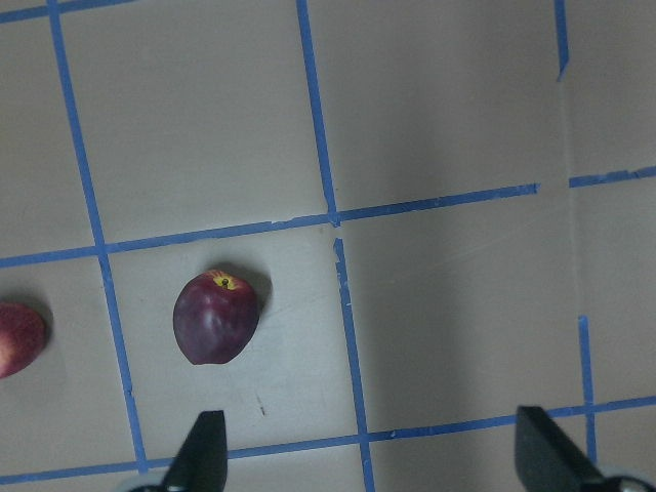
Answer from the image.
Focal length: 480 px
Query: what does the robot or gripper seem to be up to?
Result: it looks like it's getting ready to pick up or move fruit on a taped grid, though nothing is in its grip yet.
Query: please estimate depth for the maroon apple seen at 215,317
Report lengths in centimeters.
Result: It's 42.2 cm away.
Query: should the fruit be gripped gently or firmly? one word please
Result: gently
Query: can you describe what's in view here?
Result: the camera looks down on a pale, flat surface marked into a grid with blue tape. two dark red, apple-like fruits rest on it, one of them cut off by the left edge. dark gripper fingers poke in at the bottom, and the tape has gaps in a few places.
Query: Where along the depth axis is the spot at 523,293, counting from the camera? Report lengths in centimeters.
Result: It's 48.4 cm away.
